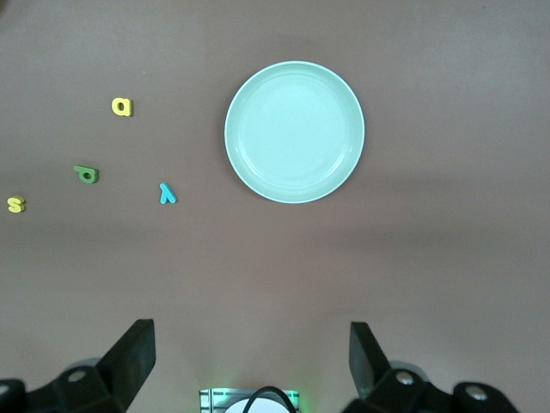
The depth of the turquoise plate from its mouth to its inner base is 19 millimeters.
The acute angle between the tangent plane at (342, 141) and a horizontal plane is 22°.
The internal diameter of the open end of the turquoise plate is 187 millimeters.
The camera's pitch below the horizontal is 72°.
